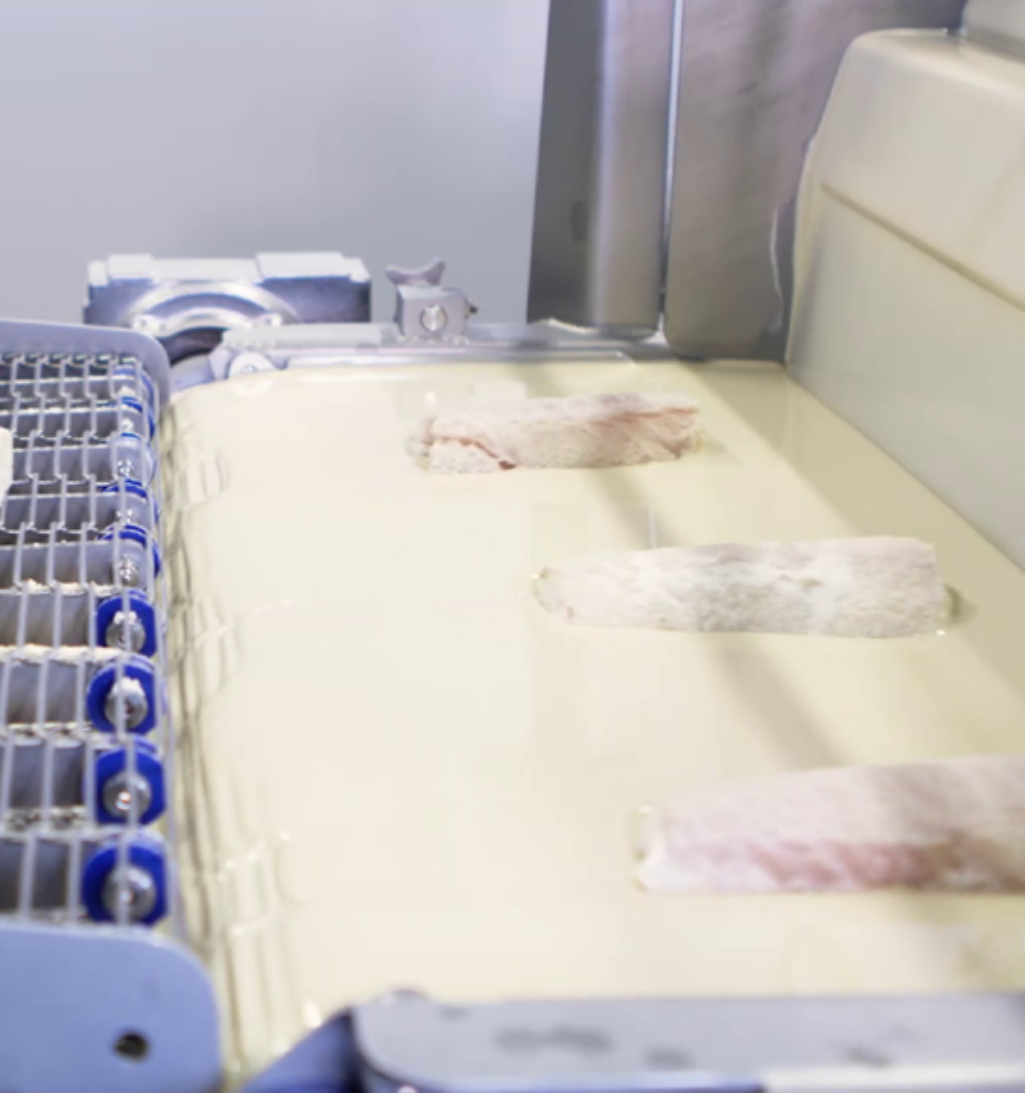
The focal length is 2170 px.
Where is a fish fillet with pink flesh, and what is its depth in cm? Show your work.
Position in the image: (556, 431)
Edges: (410, 442), (699, 423)
Size in the image = √((699 - 410)² + (442 - 423)²) = 290 px
Actual size ≈ 12.3 cm
Distance from the camera = focal length × actual size / size in the image = 2170 × 12.3 / 290 = 92.0 cm
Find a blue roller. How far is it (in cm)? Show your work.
Position in the image: (130, 879)
Edges: (89, 915), (162, 844)
Size in the image = √((162 - 89)² + (915 - 844)²) = 102 px
Actual size ≈ 3.0 cm
Distance from the camera = focal length × actual size / size in the image = 2170 × 3.0 / 102 = 63.8 cm
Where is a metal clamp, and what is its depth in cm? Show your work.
Position in the image: (428, 303)
Edges: (389, 267), (464, 335)
Size in the image = √((464 - 389)² + (335 - 267)²) = 101 px
Actual size ≈ 4.9 cm
Distance from the camera = focal length × actual size / size in the image = 2170 × 4.9 / 101 = 105.3 cm
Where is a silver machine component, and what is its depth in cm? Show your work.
Position in the image: (224, 293)
Edges: (89, 301), (367, 290)
Size in the image = √((367 - 89)² + (301 - 290)²) = 278 px
Actual size ≈ 14.3 cm
Distance from the camera = focal length × actual size / size in the image = 2170 × 14.3 / 278 = 111.6 cm
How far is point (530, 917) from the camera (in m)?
0.651
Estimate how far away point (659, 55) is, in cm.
104.3
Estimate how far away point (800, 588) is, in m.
0.798
